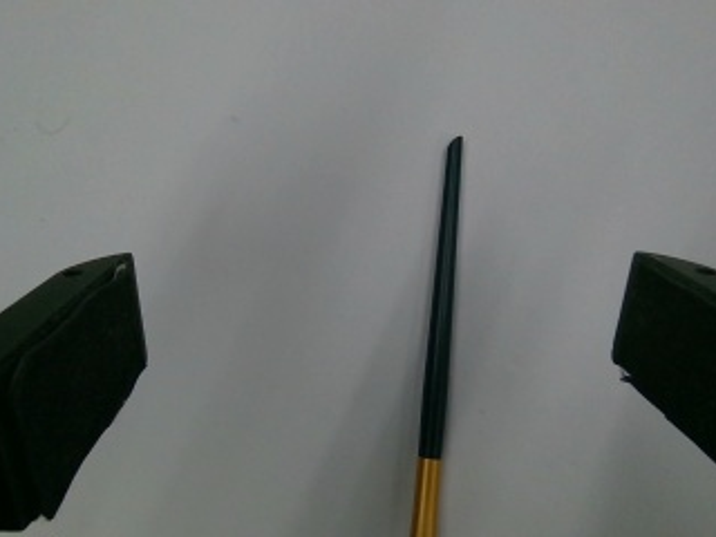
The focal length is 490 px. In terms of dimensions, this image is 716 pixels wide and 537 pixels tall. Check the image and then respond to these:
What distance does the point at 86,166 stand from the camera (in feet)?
0.630

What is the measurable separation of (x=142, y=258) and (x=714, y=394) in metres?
0.175

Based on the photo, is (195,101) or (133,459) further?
(195,101)

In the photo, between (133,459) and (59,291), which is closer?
(59,291)

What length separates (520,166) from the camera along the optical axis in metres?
0.174

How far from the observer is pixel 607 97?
17.5cm

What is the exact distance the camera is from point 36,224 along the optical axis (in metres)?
0.190

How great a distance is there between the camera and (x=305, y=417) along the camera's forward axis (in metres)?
0.166

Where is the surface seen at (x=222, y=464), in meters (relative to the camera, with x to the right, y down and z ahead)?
(-0.047, 0.068, 0.166)

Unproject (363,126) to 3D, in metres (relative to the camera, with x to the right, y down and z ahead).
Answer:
(0.002, -0.053, 0.183)

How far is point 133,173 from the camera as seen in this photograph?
0.621ft

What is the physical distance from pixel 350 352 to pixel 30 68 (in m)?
0.184

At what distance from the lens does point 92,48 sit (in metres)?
0.202

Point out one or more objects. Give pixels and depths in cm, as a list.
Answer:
- brush handle (441, 303): 16.5 cm

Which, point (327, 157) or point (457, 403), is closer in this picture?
point (457, 403)

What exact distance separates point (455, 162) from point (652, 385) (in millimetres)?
105

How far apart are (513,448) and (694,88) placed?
0.140 meters

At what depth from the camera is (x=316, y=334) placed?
0.559 feet
